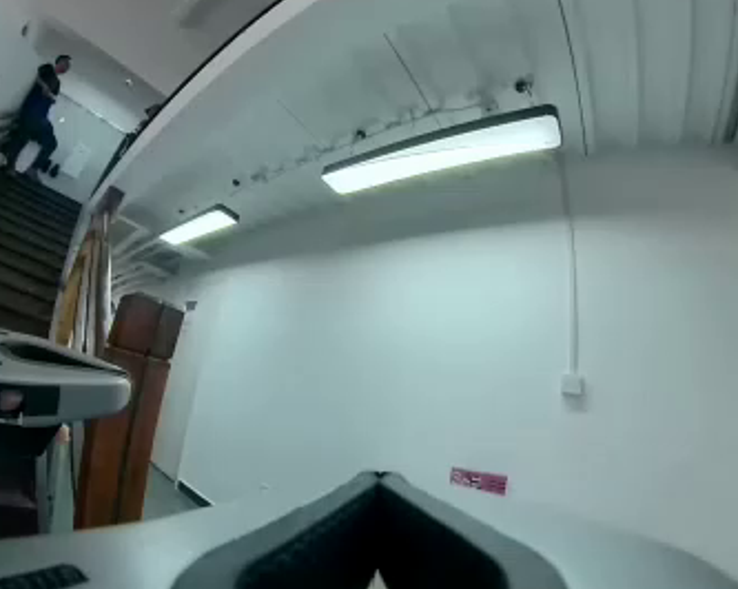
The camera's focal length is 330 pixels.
Question: quick q: pixel <526, 129> under 2m from the cam? Yes or no?
Answer: Yes

Question: Quick one: pixel <244, 76> nearer the lens than pixel <304, 306>? Yes or no?
Answer: Yes

Question: How far are pixel <526, 129> and pixel <244, 76> from each other?
Answer: Around 1.31m

